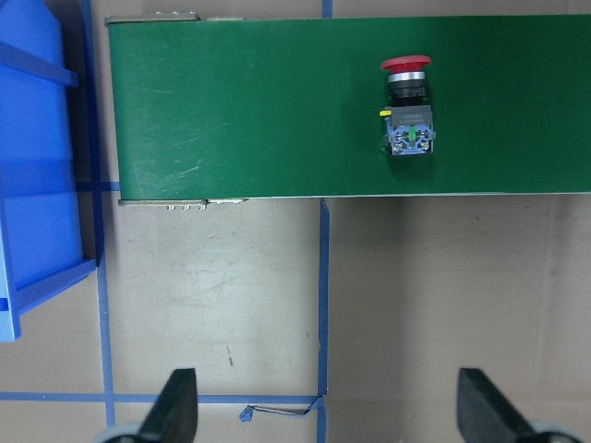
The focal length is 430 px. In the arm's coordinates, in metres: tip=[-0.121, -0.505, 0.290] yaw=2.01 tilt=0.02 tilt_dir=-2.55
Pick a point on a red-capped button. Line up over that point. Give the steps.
Red-capped button: at (411, 64)
Spot straight below the gripper: (312, 251)
Gap right in the picture ≈ 0.082 m
Gap up in the picture ≈ 0.168 m
Picture right, in the arm's axes = (cos(yaw), sin(yaw)) = (cos(2.01), sin(2.01)) = (-0.425, 0.905)
Picture up, in the arm's axes = (-sin(yaw), cos(yaw)) = (-0.905, -0.425)
Move = gap right * picture right + gap up * picture up = 0.082 * (-0.425, 0.905) + 0.168 * (-0.905, -0.425) = (-0.187, 0.003) m
Goal = tip + move = (-0.121, -0.505) + (-0.187, 0.003) = (-0.308, -0.502) m
Length of the move = sqrt((-0.187)^2 + 0.003^2) = 0.187 m
Lined up to begin with (within 0.02 m)? 0.187 >= 0.02, so no
